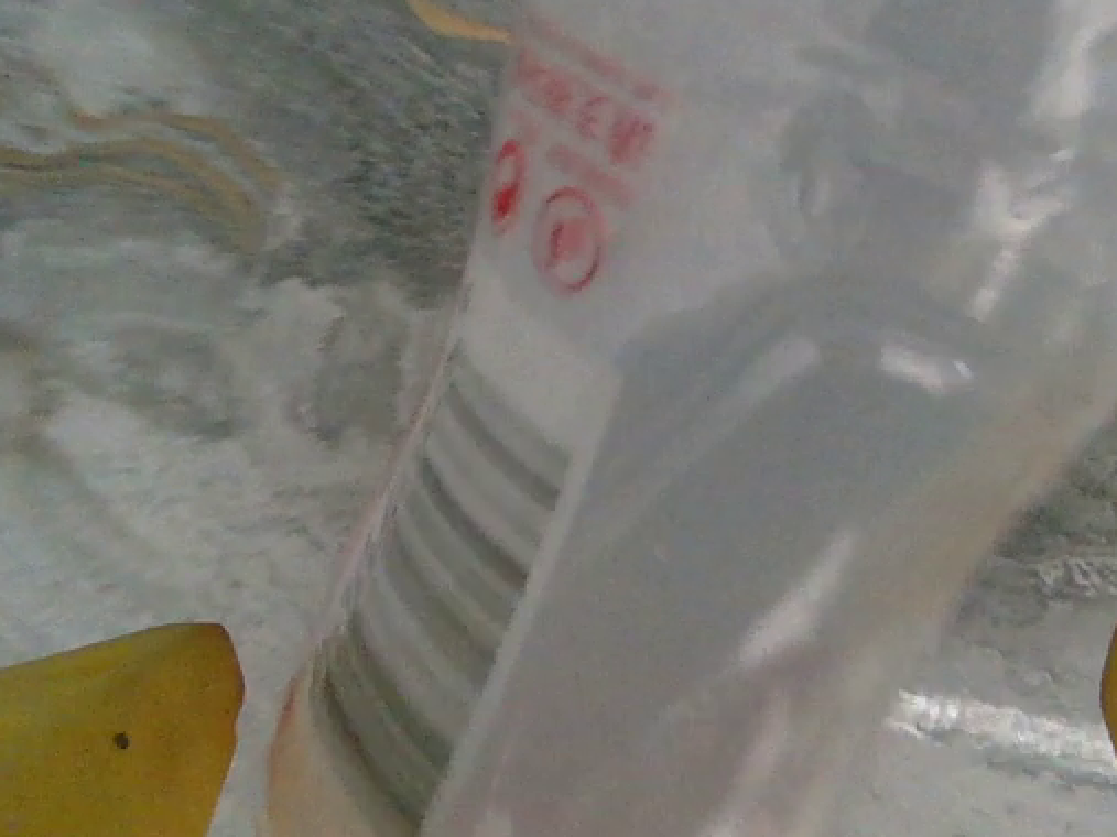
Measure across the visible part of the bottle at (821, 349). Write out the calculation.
True size: about 7.9 cm
Edges: (477, 233), (1085, 438)
Size in the image = sqrt((1085 - 477)^2 + (438 - 233)^2) = 642 px
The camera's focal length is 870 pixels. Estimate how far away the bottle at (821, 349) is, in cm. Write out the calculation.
Depth = focal length * true size / size in the image = 870 * 7.9 / 642 = 10.7 cm
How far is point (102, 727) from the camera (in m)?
0.07
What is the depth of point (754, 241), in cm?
10.2
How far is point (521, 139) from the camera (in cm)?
10.2
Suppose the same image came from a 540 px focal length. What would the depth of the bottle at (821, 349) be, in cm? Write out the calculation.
Depth = focal length * true size / size in the image = 540 * 7.9 / 642 = 6.6 cm
